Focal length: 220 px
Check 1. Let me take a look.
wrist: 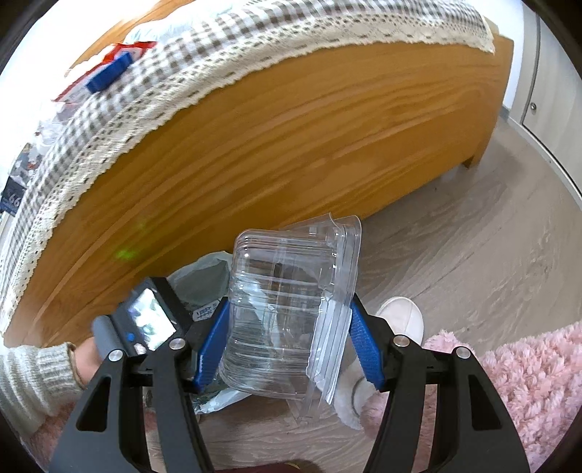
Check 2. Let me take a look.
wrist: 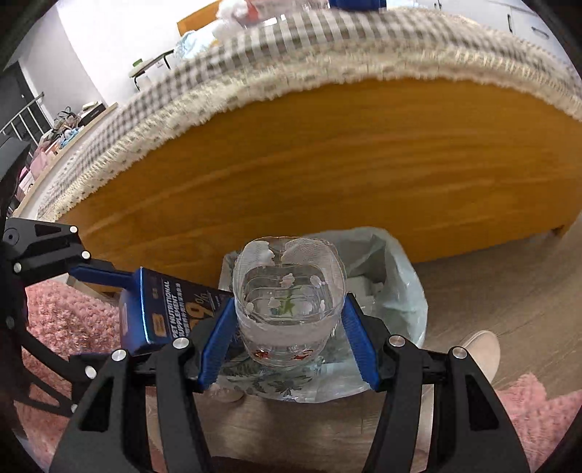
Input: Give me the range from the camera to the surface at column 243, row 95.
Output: Estimated at 15.3 cm.
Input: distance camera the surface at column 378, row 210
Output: Around 26.2 cm.
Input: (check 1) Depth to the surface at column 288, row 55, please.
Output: Close to 13.7 cm.
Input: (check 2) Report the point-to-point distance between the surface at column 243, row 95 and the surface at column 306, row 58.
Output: The distance is about 6.0 cm.
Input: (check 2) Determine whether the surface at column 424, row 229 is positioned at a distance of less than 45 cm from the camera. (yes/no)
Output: yes
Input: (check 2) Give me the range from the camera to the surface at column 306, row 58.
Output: It's about 13.2 cm away.
